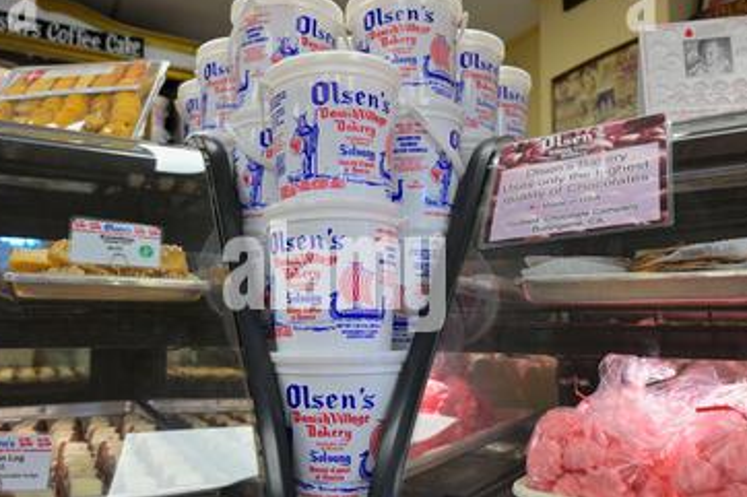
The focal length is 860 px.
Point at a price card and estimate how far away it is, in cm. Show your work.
Pixel: (582, 184)
Edges: (488, 213), (669, 159)
Apparent span = sqrt((669 - 488)^2 + (213 - 159)^2) = 189 px
True span ≈ 26.5 cm
Depth = focal length * true span / apparent span = 860 * 26.5 / 189 = 120.6 cm
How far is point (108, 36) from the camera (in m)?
3.734
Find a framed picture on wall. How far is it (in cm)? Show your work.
Pixel: (597, 89)
Edges: (554, 122), (638, 60)
Apparent span = sqrt((638 - 554)^2 + (122 - 60)^2) = 104 px
True span ≈ 46.8 cm
Depth = focal length * true span / apparent span = 860 * 46.8 / 104 = 387.0 cm
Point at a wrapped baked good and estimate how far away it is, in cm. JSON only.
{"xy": [83, 95], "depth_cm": 156.7}
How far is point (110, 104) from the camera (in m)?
1.573
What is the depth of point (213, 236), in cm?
135.5
